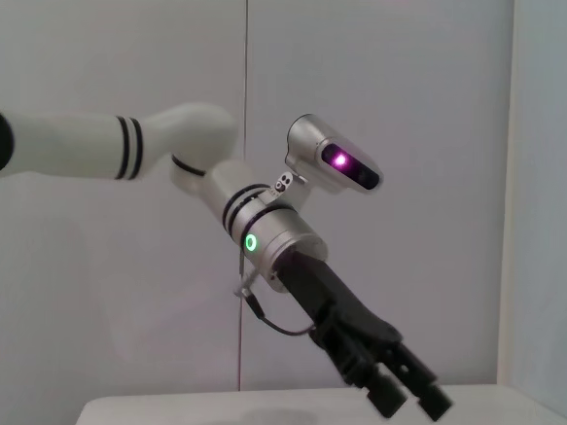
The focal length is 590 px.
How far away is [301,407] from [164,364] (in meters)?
0.183

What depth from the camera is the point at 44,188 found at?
0.719 meters

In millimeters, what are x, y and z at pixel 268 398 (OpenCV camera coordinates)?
(-18, 236, 749)

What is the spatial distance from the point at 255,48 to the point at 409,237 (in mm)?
321

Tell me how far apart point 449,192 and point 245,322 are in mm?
325

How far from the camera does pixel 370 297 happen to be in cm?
79.3

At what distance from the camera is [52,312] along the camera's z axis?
730mm

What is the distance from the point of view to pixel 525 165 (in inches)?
30.08

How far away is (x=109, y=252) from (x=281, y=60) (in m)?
0.323

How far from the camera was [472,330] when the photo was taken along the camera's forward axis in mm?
816

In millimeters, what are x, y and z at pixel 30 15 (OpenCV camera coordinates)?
(-294, -230, 697)

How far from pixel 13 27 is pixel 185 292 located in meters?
0.374

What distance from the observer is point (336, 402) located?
2.448 ft

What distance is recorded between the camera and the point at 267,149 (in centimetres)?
75.4

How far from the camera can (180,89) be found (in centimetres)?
73.1

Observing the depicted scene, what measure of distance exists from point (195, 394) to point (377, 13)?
21.33 inches

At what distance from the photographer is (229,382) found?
77.4 cm

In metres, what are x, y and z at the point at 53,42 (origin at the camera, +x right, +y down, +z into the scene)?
(-0.270, -0.200, 0.704)
